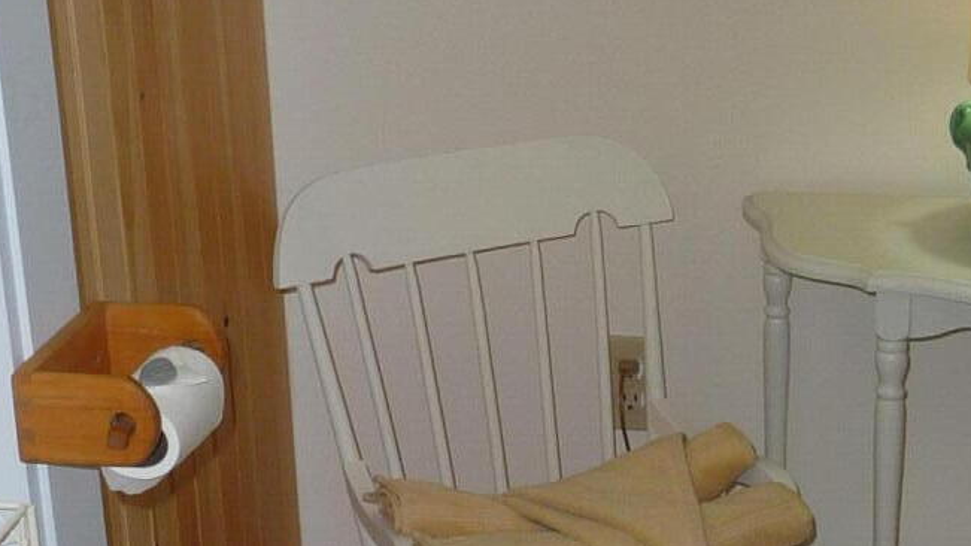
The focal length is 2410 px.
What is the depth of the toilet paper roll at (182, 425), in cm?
174.2
